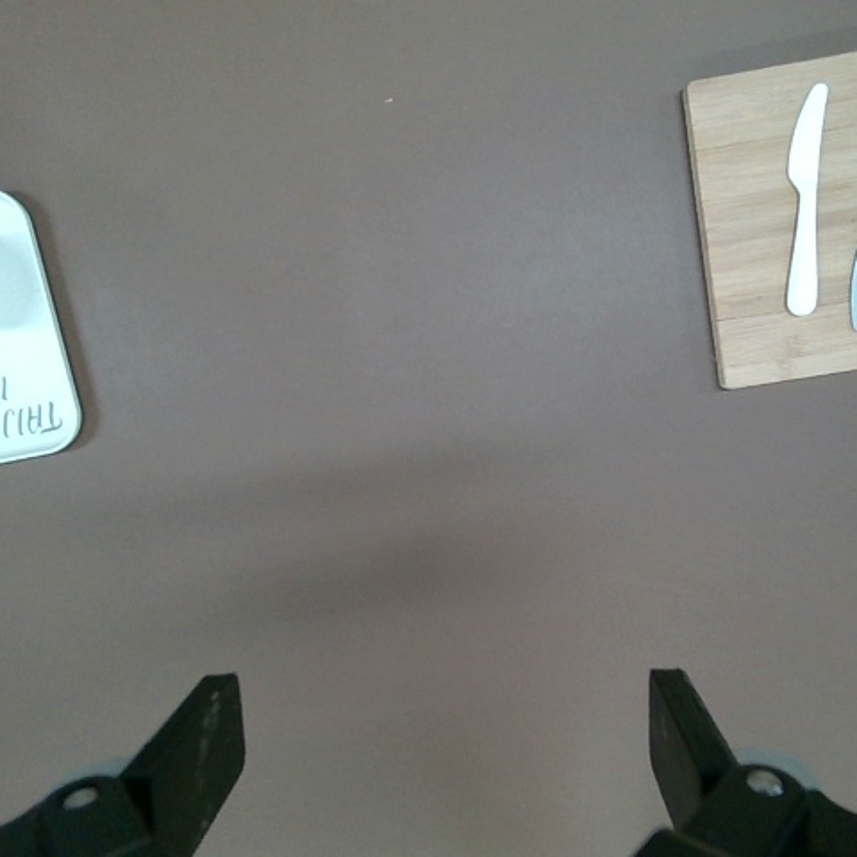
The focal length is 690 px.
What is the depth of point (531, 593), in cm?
59.1
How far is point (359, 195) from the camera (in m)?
0.555
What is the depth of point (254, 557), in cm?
59.5
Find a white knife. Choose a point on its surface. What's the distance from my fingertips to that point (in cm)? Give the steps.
Where the fingertips would meet: at (446, 682), depth: about 16.4 cm
White knife: at (802, 290), depth: about 54.1 cm
Forward = object depth - fingertip depth = 54.1 - 16.4 = 37.7 cm
Right of the fingertips: about 25.5 cm
Down from the fingertips: about -17.1 cm
Total distance = sqrt(forward^2 + right^2 + down^2) = sqrt(37.7^2 + 25.5^2 + (-17.1)^2) = 48.6 cm
